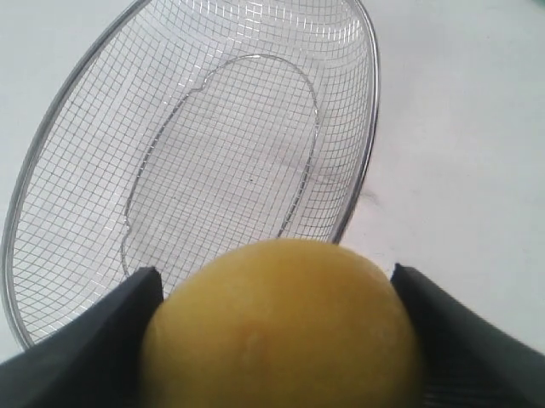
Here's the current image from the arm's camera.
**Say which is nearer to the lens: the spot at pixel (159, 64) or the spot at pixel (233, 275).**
The spot at pixel (233, 275).

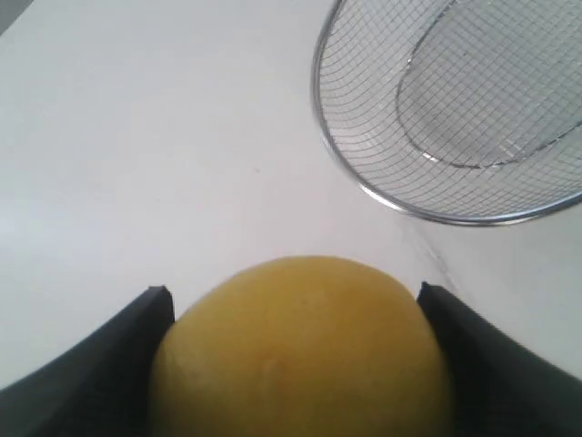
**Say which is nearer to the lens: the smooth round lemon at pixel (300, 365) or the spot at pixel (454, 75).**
The smooth round lemon at pixel (300, 365).

